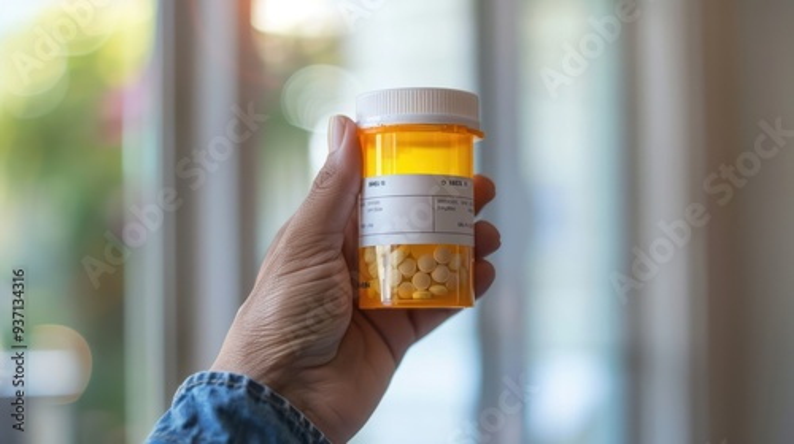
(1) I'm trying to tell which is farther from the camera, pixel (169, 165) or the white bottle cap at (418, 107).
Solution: Pixel (169, 165).
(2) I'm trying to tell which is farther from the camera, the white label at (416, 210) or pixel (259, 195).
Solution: Pixel (259, 195).
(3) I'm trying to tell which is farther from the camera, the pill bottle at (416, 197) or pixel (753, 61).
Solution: Pixel (753, 61).
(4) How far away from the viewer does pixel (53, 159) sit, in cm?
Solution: About 67.2cm.
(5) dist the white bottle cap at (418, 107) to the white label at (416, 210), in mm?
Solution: About 38mm.
